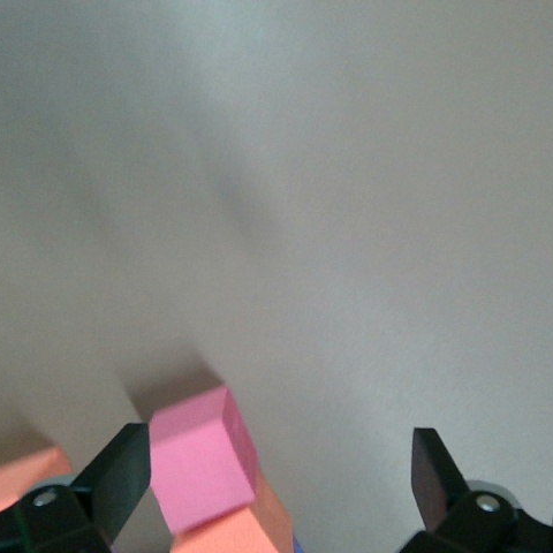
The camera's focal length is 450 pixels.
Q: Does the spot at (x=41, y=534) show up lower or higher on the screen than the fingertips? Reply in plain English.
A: In the picture, the spot at (x=41, y=534) appears lower than the fingertips.
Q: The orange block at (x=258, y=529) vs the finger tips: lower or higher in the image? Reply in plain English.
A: The orange block at (x=258, y=529) is lower in the image.
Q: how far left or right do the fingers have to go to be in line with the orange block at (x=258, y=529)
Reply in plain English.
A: Relative to the jaws, the side-to-side position of the orange block at (x=258, y=529) is 2.1 cm to the left.
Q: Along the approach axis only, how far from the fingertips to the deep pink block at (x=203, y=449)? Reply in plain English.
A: Along the gripper's pointing direction, the deep pink block at (x=203, y=449) lies ahead of the fingertips by 10.0 cm.
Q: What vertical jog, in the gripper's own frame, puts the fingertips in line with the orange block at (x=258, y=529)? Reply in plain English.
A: In the end effector's frame, the vertical correction needed to align with the orange block at (x=258, y=529) is 9.8 cm down.
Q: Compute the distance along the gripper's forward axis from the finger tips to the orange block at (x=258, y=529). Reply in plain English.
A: Moving straight along its axis, the tool tip reaches the level of the orange block at (x=258, y=529) after 9.8 cm.
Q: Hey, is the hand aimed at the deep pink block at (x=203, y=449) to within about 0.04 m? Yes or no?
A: no
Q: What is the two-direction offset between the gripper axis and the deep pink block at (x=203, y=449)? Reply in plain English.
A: The alignment correction needed for the deep pink block at (x=203, y=449) in the end effector's frame is 5.4 cm to the left and 4.8 cm down.
